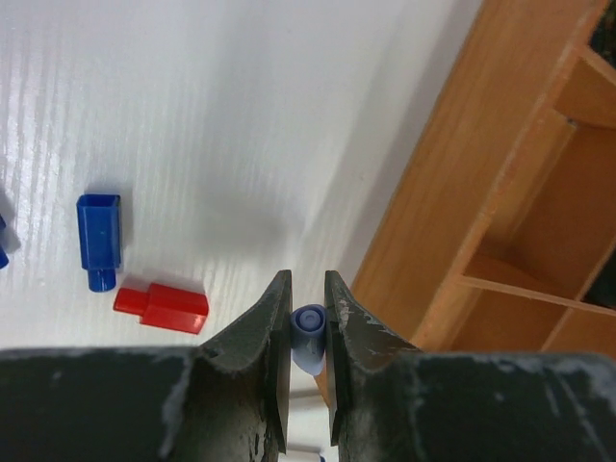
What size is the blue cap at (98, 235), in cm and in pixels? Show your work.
True size ≈ 3.4 cm
Endpoints: (98, 194), (100, 290)
Apparent size = √((100 − 98)² + (290 − 194)²) = 96 px
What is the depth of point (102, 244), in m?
0.123
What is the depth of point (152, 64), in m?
0.117
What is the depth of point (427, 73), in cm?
15.3
